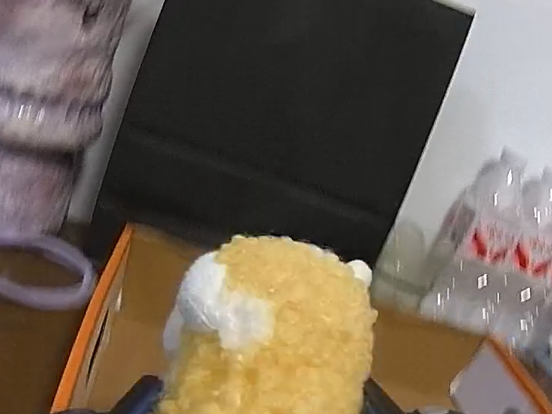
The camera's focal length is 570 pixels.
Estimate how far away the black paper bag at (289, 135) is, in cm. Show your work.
Actual size ≈ 25.0 cm
Edge pixels: (137, 78), (409, 181)
Size in pixels = √((409 − 137)² + (181 − 78)²) = 291 px
Distance = focal length × actual size ÷ size in pixels = 570 × 25.0 ÷ 291 = 49.0 cm
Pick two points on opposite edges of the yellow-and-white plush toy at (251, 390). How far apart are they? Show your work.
Actual size ≈ 4.4 cm
Edge pixels: (165, 384), (361, 398)
Size in pixels = √((361 − 165)² + (398 − 384)²) = 196 px
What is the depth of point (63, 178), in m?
0.511
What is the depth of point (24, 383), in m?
0.330
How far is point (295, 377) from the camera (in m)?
0.118
